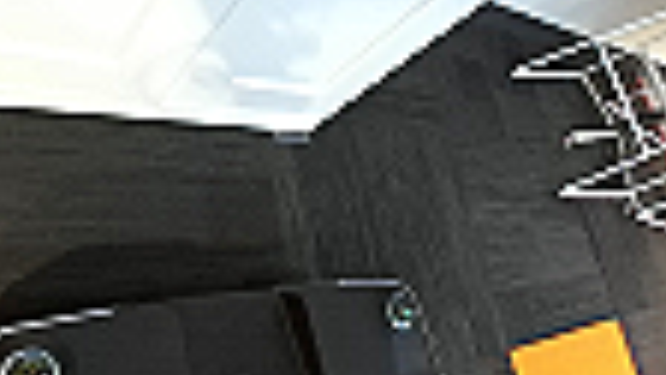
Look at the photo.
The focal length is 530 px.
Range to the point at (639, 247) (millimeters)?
around 2067mm
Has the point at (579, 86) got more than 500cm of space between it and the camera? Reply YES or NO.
NO
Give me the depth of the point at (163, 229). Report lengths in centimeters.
around 96.2cm
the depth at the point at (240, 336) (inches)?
around 29.2in
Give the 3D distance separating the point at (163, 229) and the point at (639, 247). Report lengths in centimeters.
around 185.4cm
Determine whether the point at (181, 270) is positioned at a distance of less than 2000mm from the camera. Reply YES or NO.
YES
